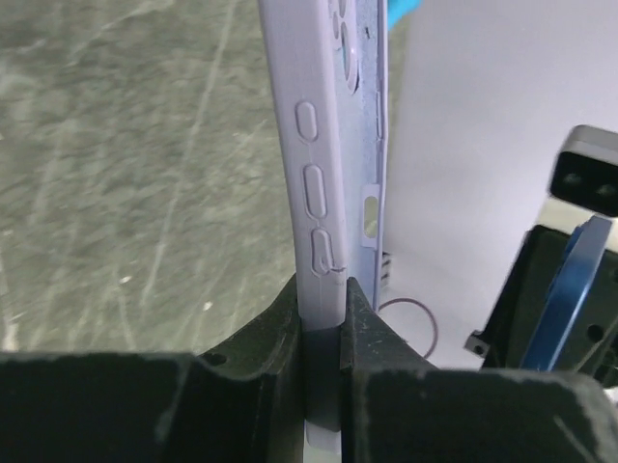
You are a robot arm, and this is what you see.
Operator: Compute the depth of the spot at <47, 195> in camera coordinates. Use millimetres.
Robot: 302 millimetres or so.
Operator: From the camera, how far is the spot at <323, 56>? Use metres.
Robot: Looks like 0.077 metres.
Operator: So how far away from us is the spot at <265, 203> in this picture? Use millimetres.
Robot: The depth is 492 millimetres.
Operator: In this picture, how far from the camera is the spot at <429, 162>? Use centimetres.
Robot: Estimated at 74.3 centimetres.
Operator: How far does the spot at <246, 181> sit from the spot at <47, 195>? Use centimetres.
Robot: roughly 19.4 centimetres
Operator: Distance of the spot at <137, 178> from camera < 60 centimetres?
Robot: yes
